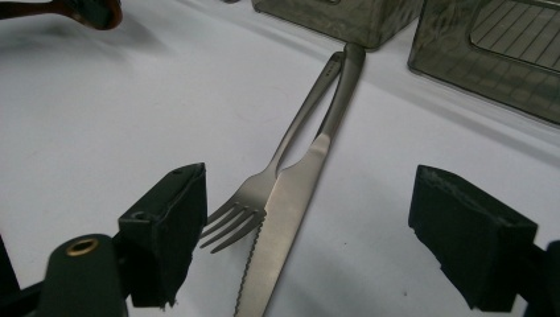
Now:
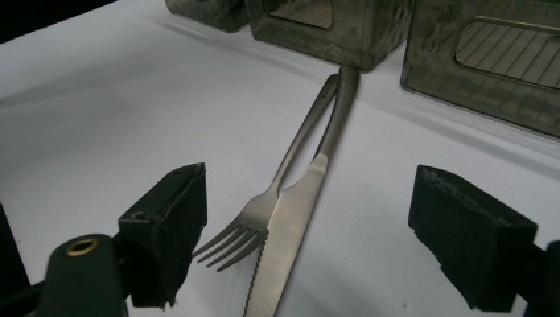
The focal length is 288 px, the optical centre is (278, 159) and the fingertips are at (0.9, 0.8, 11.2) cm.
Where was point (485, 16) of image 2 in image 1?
out of view
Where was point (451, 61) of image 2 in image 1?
[464, 41]
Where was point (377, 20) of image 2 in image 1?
out of view
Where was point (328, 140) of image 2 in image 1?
[330, 121]
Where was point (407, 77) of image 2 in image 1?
[415, 58]
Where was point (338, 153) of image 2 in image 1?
[341, 134]
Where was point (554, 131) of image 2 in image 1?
out of view
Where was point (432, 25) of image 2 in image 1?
[447, 2]
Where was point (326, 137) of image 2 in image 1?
[329, 117]
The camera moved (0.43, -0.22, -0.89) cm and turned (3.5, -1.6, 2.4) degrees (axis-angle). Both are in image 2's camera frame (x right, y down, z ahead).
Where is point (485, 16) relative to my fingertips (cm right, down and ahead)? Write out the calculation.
Same point in image 1: out of view, so can't triangulate
Estimated depth ≈ 15.8 cm
Right of the camera ≈ 11.5 cm
Down from the camera ≈ -8.0 cm
From the fingertips = (right, down, depth) − fingertips = (11.5, -8.0, 15.8) − (0.9, 0.8, 11.2) = (10.6, -8.8, 4.6) cm
Would closing now pinch that exact spot? no
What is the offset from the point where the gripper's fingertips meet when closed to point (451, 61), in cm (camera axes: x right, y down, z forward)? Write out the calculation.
Same point in image 1: (464, 41)
Lens distortion: small
Without the rotation = (464, 41) rotated by (-3.5, 1.6, -2.4) degrees = (466, 51)
Disparity in x = 466 − 451 = 15 px
Pixels from centre = 466 − 278 = 188 px
Depth = (focal length × move right − pixels from centre × move ahead) / disparity = (288 × 0.43 − 188 × (-0.89)) / 15 = (123.84 − (-167.32)) / 15 = 291.16 / 15 = 19.4 cm
Right of the camera = (x − centre x) × depth / focal length = (451 − 278) × 19.4 / 288 = 11.7 cm
Down from the camera = (y − centre y) × depth / focal length = (61 − 159) × 19.4 / 288 = -6.6 cm
From the fingertips = (right, down, depth) − fingertips = (11.7, -6.6, 19.4) − (0.9, 0.8, 11.2) = (10.8, -7.4, 8.2) cm
Would closing now pinch that exact spot? no
